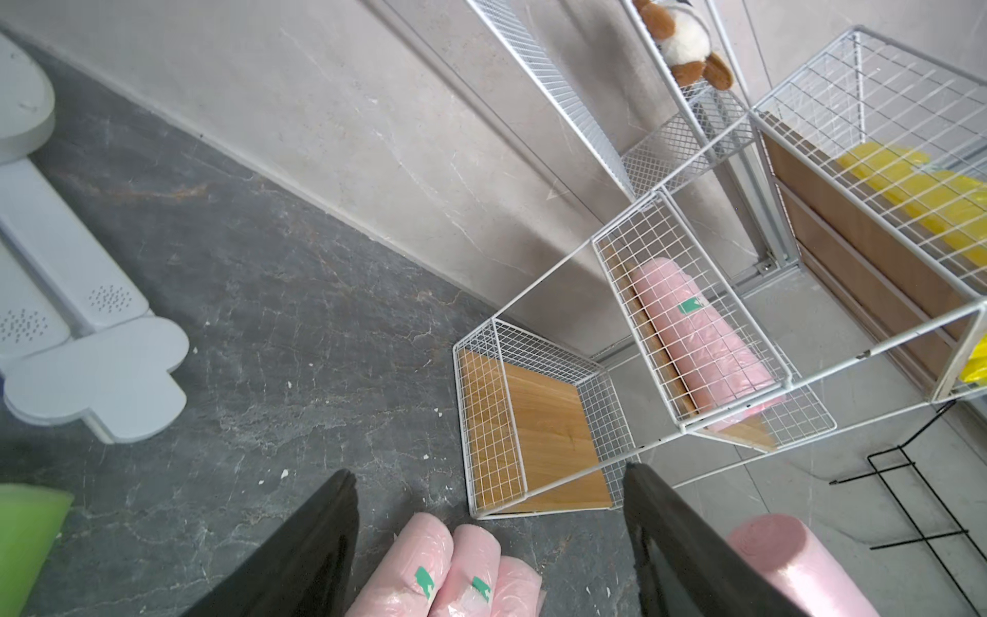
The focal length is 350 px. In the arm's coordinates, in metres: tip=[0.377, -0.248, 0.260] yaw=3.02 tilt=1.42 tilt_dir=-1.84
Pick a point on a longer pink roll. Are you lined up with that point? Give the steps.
Longer pink roll: at (717, 365)
Spot straight below the gripper: below the picture
Gap right in the picture ≈ 0.189 m
Gap up in the picture ≈ 0.125 m
Picture right, in the arm's axes = (cos(yaw), sin(yaw)) = (cos(3.02), sin(3.02)) = (-0.993, 0.121)
Picture up, in the arm's axes = (-sin(yaw), cos(yaw)) = (-0.121, -0.993)
Move = gap right × picture right + gap up × picture up = 0.189 × (-0.993, 0.121) + 0.125 × (-0.121, -0.993) = (-0.203, -0.101) m
Goal = tip + move = (0.377, -0.248) + (-0.203, -0.101) = (0.174, -0.349) m
Length of the move = √((-0.203)² + (-0.101)²) = 0.227 m
Lined up (within 0.02 m)? 0.227 ≥ 0.02, so no
